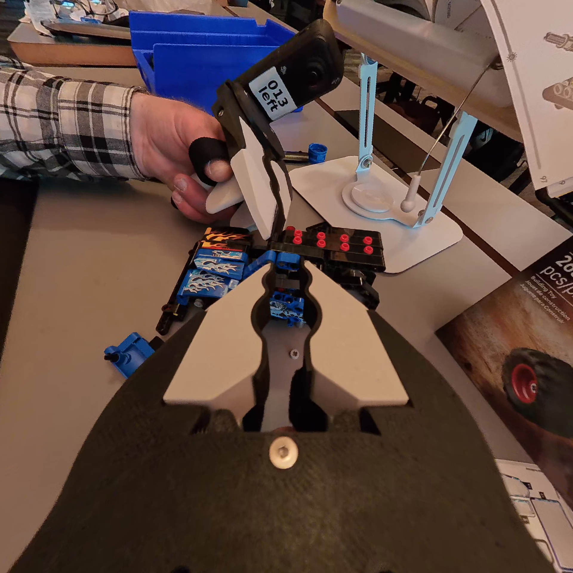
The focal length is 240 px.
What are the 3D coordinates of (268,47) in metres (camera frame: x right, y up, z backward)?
(-0.029, 0.391, -0.394)

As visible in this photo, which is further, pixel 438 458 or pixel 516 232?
pixel 516 232

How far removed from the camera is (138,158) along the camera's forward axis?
243mm

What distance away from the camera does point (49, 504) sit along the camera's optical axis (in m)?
0.141

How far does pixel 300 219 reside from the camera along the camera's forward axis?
0.313m

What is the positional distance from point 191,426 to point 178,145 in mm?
241

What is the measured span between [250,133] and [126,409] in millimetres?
199

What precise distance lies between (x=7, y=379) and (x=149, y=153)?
0.220 meters

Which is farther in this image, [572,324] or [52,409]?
[52,409]

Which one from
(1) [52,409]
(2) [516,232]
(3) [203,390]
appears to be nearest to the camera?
(3) [203,390]

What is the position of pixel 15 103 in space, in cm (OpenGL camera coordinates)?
(-24.8, 16.7, -22.0)

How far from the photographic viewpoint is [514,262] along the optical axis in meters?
0.307

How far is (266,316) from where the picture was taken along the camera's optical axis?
0.106 meters

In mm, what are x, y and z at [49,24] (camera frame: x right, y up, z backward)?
(-481, 531, -488)

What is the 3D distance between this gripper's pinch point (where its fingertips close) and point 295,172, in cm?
27.1

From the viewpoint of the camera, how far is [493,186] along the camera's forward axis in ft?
1.360

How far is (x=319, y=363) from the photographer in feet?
0.240

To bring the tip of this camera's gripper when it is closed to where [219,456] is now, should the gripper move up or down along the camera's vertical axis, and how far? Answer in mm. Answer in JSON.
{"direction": "down", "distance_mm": 49}

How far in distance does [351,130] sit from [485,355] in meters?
0.489

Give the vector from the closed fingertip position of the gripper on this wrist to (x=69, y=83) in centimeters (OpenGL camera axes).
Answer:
(-20.7, 17.9, -7.6)

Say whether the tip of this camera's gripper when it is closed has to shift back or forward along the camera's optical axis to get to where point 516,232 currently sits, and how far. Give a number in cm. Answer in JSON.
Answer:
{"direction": "forward", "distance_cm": 19.2}

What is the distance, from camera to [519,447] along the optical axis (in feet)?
0.604

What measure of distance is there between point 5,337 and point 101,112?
0.700 feet

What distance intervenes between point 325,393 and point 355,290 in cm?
11.4

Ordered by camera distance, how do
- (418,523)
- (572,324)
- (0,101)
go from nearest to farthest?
(418,523) < (572,324) < (0,101)

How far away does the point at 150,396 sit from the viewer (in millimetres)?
64

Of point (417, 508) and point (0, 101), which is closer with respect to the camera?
point (417, 508)
